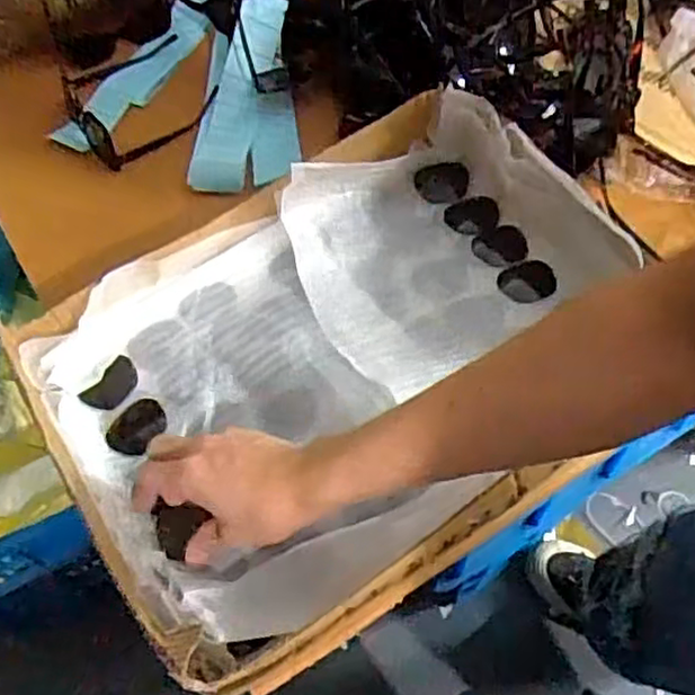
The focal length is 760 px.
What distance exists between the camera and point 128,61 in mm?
851

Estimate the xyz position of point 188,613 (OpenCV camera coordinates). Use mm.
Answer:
(-105, 176, 503)

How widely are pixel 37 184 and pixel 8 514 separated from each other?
1.425ft

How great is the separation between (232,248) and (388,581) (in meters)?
0.326

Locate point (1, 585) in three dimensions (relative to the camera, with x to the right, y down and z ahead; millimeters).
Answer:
(-496, 341, 1087)

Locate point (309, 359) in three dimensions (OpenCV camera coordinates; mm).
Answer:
(-31, 10, 620)

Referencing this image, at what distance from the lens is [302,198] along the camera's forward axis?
0.655 m

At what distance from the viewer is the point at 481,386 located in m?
0.432

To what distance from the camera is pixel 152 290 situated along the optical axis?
0.641m

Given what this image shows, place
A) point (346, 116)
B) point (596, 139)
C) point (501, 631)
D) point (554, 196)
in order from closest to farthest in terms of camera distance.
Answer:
point (554, 196), point (596, 139), point (346, 116), point (501, 631)

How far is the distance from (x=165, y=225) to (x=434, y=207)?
27.3 centimetres

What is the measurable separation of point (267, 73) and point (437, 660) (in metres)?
0.941

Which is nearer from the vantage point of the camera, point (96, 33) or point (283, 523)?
point (283, 523)

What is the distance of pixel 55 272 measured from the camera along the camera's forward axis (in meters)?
0.758

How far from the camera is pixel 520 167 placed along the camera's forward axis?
639mm

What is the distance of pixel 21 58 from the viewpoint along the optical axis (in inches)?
33.97

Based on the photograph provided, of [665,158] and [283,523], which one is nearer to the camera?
[283,523]

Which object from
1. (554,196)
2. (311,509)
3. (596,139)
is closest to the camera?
(311,509)

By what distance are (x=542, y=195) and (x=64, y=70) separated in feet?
1.869

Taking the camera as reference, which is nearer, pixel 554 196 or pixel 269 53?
pixel 554 196

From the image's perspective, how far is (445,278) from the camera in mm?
667

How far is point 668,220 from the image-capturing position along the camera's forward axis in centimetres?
73.2

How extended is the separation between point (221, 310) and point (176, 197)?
19.7 cm
